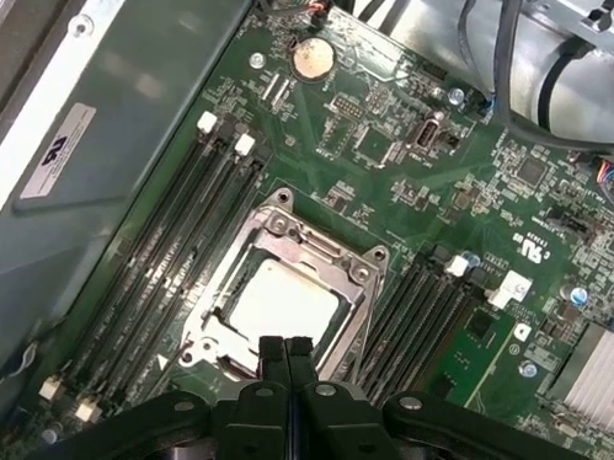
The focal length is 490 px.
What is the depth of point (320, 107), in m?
0.244
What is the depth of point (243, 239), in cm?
24.2
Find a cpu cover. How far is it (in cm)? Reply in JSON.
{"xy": [353, 281], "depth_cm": 23.7}
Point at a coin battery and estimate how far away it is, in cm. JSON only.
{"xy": [311, 55], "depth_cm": 23.9}
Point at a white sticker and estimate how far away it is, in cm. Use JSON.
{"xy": [58, 150], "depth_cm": 13.6}
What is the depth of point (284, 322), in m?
0.236
